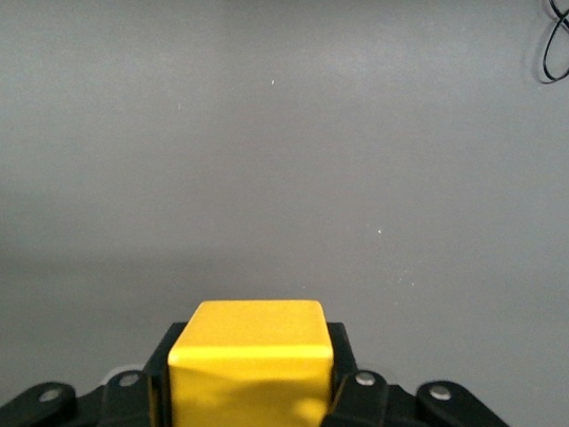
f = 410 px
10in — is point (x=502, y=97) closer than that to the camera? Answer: no
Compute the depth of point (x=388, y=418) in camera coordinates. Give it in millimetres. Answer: Point (x=388, y=418) sits about 103mm away.
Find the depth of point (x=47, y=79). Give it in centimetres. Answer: 51.0cm.
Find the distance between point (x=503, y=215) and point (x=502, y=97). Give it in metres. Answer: Estimated: 0.149m.
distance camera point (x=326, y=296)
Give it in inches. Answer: 21.9in, roughly.
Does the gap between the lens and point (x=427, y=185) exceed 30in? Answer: no
